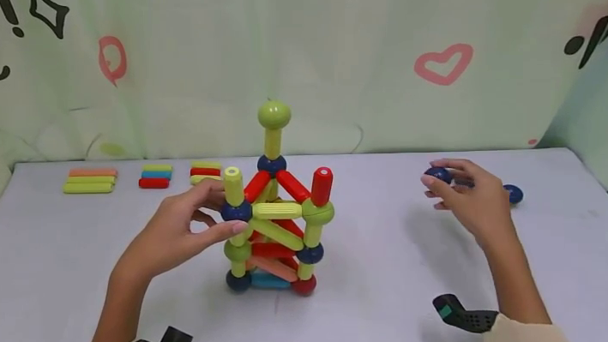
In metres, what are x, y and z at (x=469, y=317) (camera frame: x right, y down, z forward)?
(0.168, 0.169, 0.510)

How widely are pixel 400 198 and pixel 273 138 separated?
339 mm

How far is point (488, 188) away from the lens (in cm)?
55.8

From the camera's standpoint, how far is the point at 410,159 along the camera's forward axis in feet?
2.721

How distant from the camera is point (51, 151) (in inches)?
27.51

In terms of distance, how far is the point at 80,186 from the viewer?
66.3cm

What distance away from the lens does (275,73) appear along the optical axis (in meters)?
0.658

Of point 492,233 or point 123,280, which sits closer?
point 123,280

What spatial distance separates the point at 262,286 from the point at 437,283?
231 millimetres

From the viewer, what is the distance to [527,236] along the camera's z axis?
723 mm

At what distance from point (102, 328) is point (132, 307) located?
1.31 inches

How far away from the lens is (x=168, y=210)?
411 millimetres

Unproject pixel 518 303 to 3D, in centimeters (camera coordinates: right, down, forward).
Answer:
(20.8, 14.5, 49.5)

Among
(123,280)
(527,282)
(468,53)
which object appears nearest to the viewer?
(123,280)

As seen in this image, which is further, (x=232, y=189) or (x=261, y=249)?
(x=261, y=249)

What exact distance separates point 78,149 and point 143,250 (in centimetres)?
41.7

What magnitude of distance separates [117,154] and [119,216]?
130 millimetres

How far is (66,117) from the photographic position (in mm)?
645

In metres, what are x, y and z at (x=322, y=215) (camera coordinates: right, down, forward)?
(0.017, 0.050, 0.459)

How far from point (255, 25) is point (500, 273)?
45.7cm

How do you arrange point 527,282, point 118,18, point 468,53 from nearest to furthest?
point 527,282 → point 118,18 → point 468,53

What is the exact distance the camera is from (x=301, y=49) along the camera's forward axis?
2.089 feet

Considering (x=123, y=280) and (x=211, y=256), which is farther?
(x=211, y=256)
